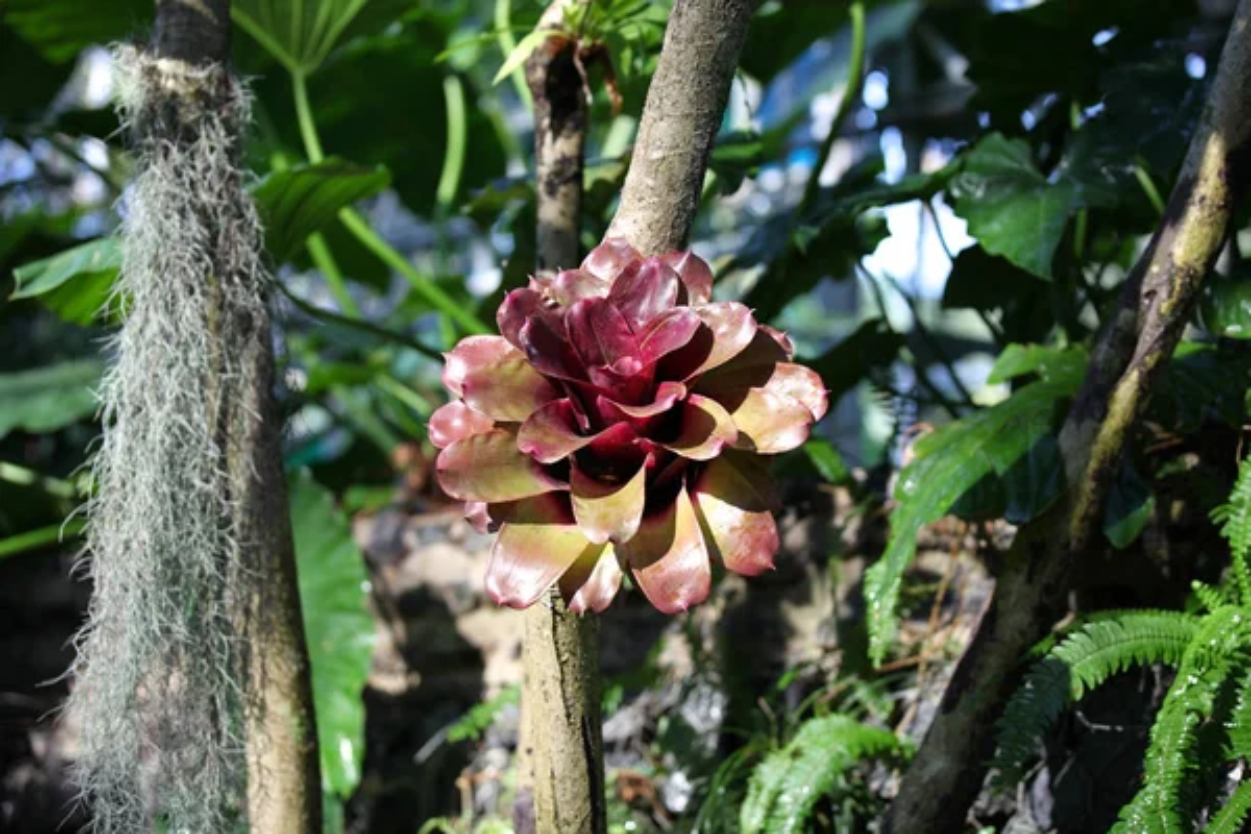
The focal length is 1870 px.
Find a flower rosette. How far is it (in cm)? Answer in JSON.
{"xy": [622, 432], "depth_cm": 161.9}
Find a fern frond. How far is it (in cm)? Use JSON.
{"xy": [1085, 676], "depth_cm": 189.3}
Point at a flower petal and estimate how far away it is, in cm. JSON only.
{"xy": [670, 557], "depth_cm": 159.9}
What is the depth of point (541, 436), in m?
1.602
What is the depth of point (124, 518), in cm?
198.4
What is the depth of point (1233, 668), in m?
1.850
